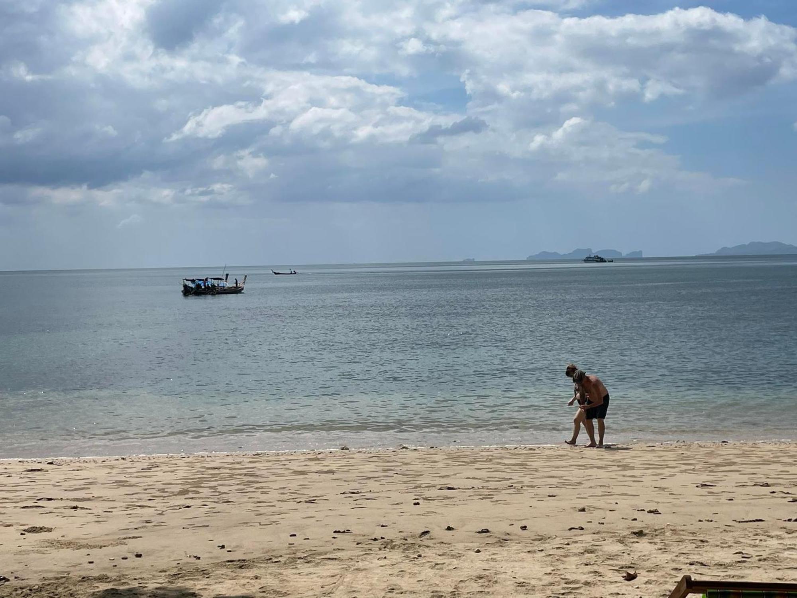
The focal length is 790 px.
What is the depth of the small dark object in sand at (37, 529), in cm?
905.5
